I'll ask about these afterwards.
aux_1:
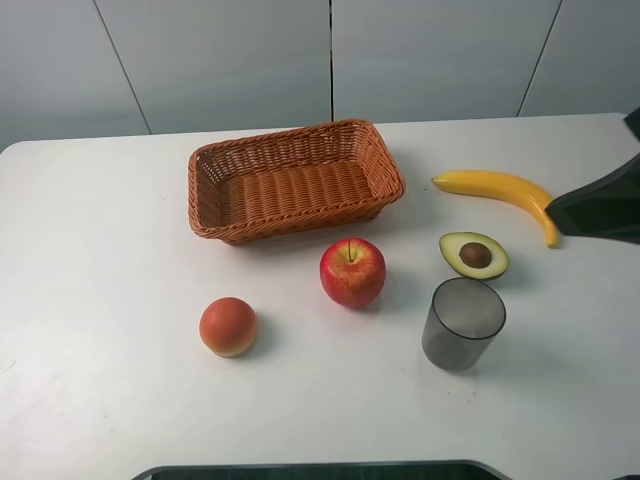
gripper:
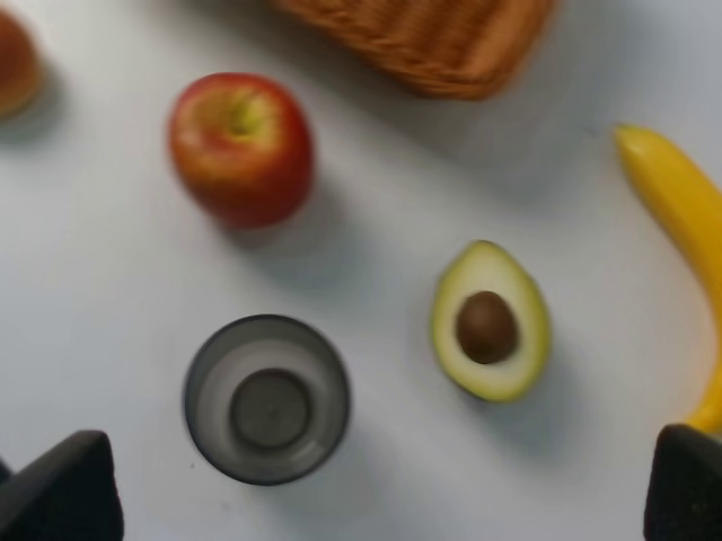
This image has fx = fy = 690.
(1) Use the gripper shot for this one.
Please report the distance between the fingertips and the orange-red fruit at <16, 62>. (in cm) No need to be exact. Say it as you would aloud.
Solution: thirty-four centimetres
